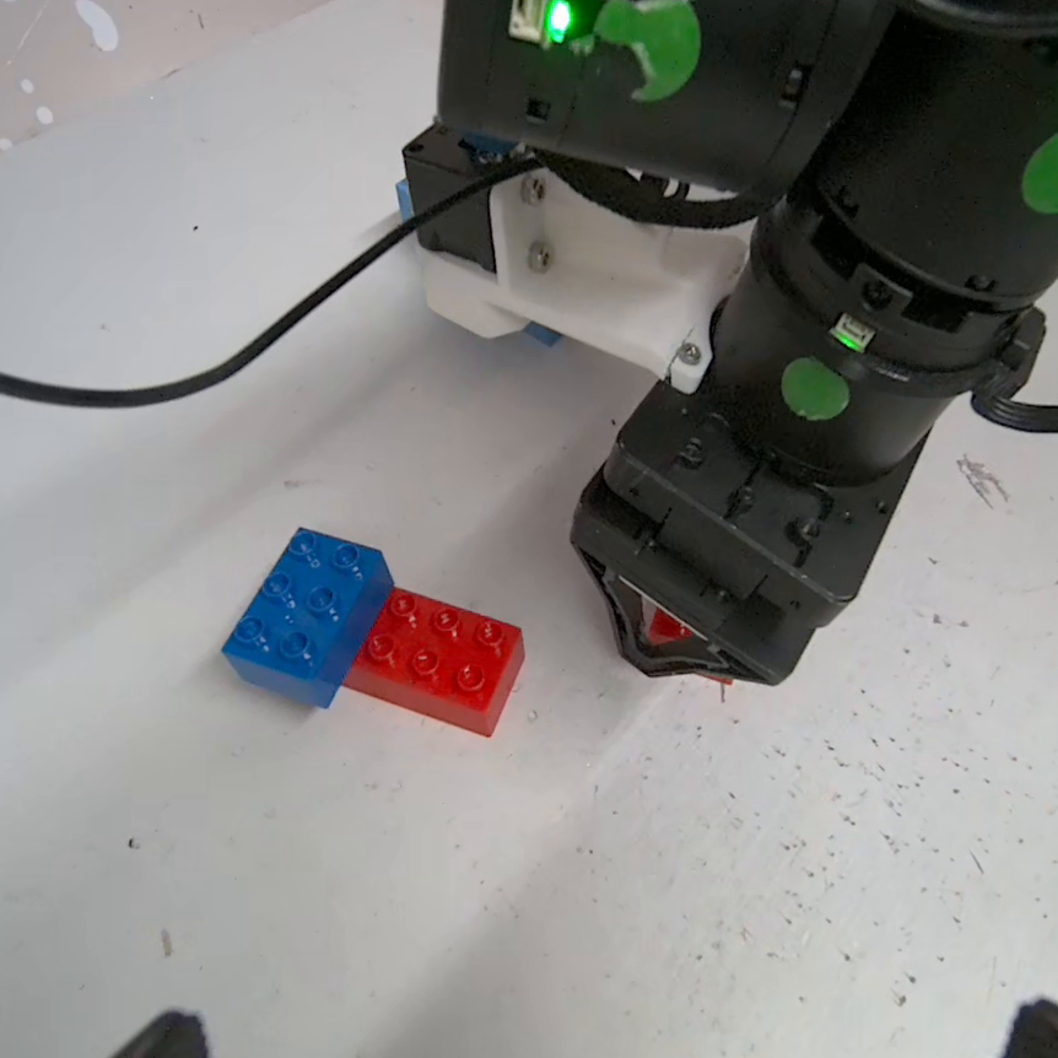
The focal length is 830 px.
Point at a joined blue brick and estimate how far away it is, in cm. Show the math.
Pixel: (296, 641)
Edge pixels: (270, 689), (349, 542)
Size in the image = sqrt((349 - 270)^2 + (689 - 542)^2) = 167 px
Physical size: about 5.1 cm
Distance from the camera = focal length * physical size / size in the image = 830 * 5.1 / 167 = 25.3 cm
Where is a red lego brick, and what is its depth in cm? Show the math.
Pixel: (443, 657)
Edge pixels: (369, 634), (512, 686)
Size in the image = sqrt((512 - 369)^2 + (686 - 634)^2) = 152 px
Physical size: about 5.1 cm
Distance from the camera = focal length * physical size / size in the image = 830 * 5.1 / 152 = 27.8 cm
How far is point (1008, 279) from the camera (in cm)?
13.9
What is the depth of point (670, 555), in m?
0.20
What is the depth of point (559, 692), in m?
0.29
